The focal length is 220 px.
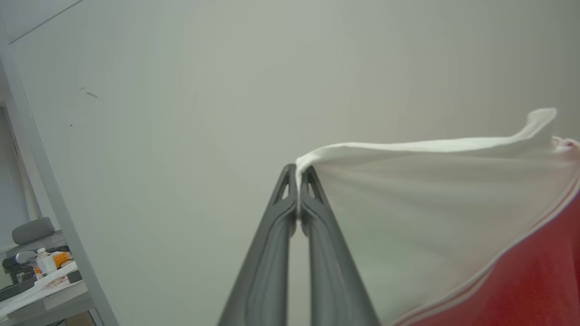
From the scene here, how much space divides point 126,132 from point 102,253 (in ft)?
0.791

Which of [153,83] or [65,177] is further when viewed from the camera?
[65,177]

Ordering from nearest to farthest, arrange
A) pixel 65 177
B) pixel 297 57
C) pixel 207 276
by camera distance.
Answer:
1. pixel 297 57
2. pixel 207 276
3. pixel 65 177

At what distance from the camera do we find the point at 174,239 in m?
0.373

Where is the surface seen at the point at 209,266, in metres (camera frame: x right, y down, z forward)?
(-0.138, 0.190, 0.373)

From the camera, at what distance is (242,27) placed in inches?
14.20

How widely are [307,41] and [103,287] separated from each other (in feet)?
1.968

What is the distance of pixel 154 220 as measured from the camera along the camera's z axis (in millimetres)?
377

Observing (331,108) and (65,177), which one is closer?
(331,108)

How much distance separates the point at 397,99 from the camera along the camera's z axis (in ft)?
1.161

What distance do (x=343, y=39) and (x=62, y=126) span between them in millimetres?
530

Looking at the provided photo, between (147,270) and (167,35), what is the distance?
1.398 feet

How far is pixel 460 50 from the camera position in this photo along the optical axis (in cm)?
35.2

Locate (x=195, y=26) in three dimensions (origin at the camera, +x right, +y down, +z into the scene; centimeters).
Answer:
(-15.8, -21.6, 36.5)

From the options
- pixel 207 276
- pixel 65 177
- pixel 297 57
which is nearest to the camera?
pixel 297 57

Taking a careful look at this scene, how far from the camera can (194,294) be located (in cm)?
36.9

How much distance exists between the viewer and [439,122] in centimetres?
35.5

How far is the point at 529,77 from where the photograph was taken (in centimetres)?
35.7

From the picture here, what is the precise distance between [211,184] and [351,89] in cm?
26.5

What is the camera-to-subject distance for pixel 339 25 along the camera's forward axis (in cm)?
34.6

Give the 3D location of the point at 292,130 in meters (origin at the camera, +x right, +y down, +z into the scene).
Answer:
(0.004, -0.039, 0.342)

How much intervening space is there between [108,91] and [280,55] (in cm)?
31.2

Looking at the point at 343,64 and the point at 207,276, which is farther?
the point at 207,276
